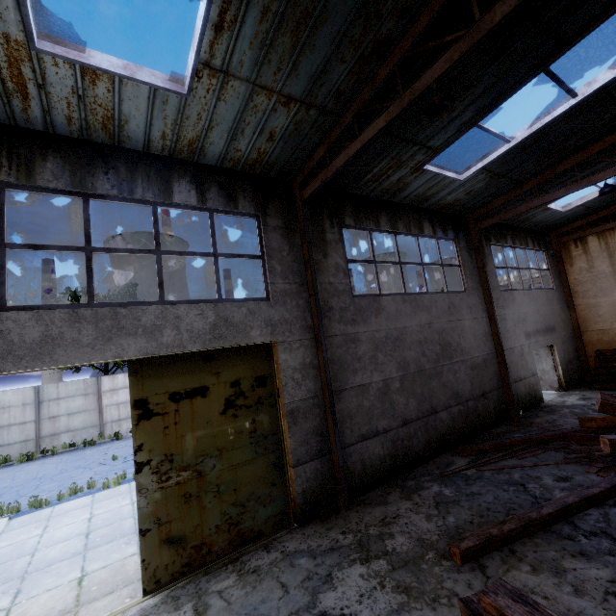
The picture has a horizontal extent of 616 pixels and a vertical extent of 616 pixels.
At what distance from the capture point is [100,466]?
13102 millimetres

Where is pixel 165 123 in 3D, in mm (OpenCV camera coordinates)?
(-2589, -3338, 5578)

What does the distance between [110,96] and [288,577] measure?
8.28m

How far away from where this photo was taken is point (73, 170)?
539 cm

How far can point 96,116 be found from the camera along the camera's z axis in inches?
205

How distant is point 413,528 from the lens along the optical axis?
584 centimetres

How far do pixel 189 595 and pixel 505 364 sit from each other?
11.5m

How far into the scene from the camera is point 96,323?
16.9 feet

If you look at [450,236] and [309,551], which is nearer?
[309,551]

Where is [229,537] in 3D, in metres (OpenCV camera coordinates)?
(-1.49, 4.36, 5.85)

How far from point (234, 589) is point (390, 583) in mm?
2468

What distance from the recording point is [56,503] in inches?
383

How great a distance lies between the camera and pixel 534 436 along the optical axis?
29.1 ft

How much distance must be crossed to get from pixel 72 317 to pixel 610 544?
9.23 meters

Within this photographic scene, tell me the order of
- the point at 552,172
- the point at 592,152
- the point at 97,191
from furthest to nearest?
the point at 552,172 → the point at 592,152 → the point at 97,191

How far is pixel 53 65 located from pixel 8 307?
11.6 ft

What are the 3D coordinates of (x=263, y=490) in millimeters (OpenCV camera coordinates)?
(-921, 3754, 6340)

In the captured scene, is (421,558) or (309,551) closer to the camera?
(421,558)

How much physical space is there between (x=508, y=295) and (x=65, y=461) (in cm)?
2154

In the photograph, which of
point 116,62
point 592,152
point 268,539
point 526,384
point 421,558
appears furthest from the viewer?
point 526,384

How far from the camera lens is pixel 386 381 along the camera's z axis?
8391 mm

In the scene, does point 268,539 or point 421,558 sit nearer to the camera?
point 421,558

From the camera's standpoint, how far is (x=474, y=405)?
10.3 metres
